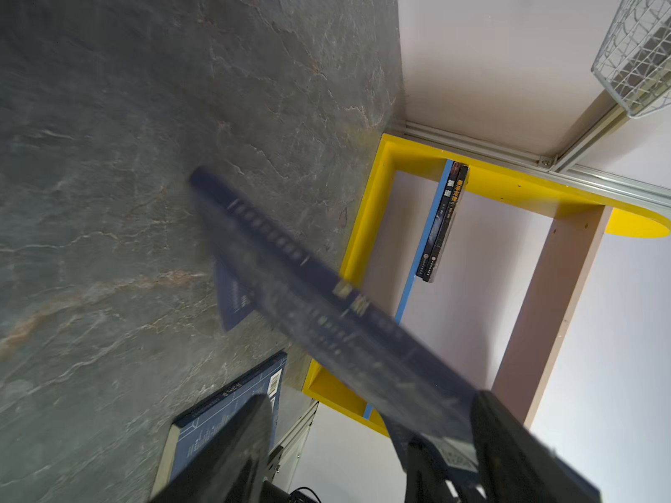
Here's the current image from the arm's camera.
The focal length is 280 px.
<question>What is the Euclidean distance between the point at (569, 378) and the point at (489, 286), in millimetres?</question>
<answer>about 278 mm</answer>
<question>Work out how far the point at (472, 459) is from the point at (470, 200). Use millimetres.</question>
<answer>about 658 mm</answer>
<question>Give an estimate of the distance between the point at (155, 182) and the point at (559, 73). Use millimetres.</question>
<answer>about 602 mm</answer>
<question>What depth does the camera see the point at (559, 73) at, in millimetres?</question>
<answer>about 436 mm</answer>
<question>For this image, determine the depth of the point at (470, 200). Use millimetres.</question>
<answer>about 688 mm</answer>
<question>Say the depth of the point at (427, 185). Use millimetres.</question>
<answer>about 717 mm</answer>
